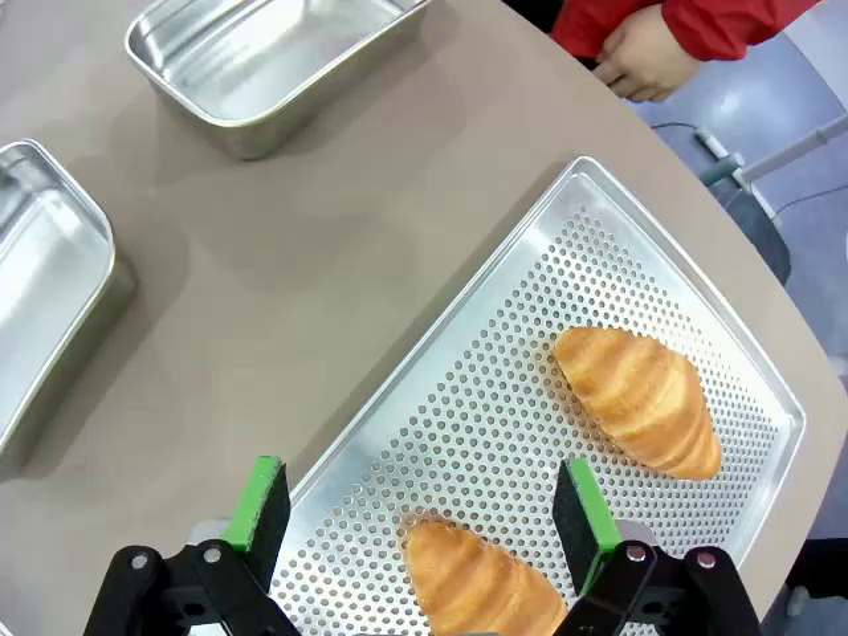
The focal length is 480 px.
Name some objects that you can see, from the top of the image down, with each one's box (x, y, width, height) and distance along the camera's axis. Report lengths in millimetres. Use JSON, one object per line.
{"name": "rectangular metal pan", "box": [125, 0, 306, 159], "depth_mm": 272}
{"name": "rectangular metal pan", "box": [0, 140, 135, 337], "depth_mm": 227}
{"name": "perforated metal tray", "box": [272, 158, 532, 478], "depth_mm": 268}
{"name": "croissant", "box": [554, 327, 167, 153], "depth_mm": 246}
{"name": "croissant", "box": [405, 522, 162, 114], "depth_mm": 220}

